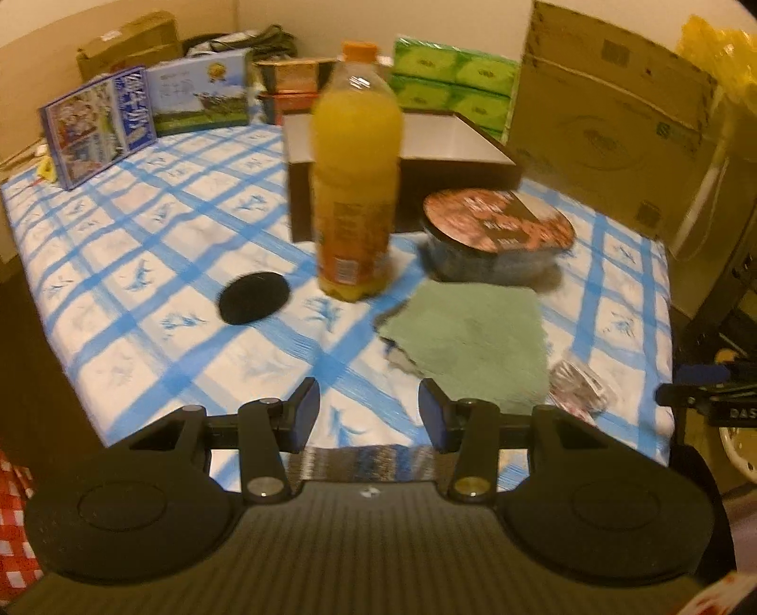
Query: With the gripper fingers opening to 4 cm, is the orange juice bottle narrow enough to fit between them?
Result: No
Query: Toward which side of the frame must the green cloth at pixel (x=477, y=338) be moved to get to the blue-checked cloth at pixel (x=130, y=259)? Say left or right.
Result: Left
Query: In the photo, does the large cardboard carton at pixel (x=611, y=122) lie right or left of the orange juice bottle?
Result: Right
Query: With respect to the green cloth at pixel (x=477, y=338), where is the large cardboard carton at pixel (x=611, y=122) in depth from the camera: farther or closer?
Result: Farther
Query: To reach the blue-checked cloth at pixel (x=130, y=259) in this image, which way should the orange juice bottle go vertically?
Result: Down
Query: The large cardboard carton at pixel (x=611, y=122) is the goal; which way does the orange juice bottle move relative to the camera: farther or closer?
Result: Farther
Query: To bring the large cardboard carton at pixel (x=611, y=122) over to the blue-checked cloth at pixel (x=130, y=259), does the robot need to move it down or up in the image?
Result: Down
